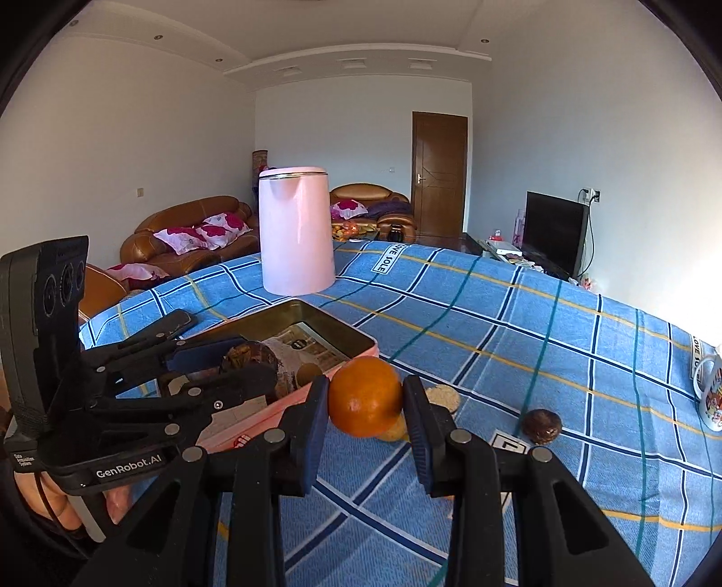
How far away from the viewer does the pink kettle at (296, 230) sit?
roughly 43 centimeters
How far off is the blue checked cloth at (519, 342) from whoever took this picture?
roughly 33 centimeters
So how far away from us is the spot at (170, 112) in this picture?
roughly 197 centimeters
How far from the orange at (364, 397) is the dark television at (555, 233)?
roughly 188 centimeters
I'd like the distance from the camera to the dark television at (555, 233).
roughly 142 centimeters
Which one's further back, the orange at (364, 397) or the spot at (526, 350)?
the spot at (526, 350)
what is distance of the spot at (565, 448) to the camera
roughly 18 centimeters
